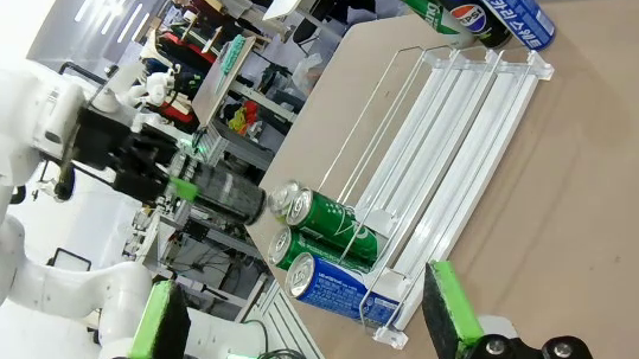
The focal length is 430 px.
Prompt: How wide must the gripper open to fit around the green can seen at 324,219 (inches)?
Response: 2 in

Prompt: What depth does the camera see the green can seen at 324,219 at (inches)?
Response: 20 in

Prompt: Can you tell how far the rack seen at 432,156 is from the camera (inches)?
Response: 23 in

